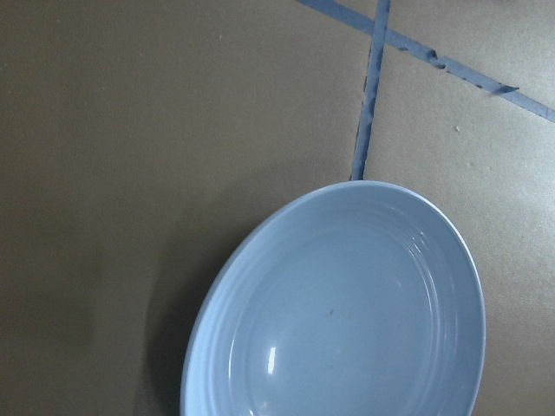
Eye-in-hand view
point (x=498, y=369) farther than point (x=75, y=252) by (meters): 0.140
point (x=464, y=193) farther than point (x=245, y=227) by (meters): 0.077
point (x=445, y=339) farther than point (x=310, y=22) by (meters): 0.050
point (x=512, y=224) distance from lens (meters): 0.318
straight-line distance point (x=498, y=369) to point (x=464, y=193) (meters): 0.146
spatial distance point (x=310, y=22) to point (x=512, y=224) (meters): 0.223
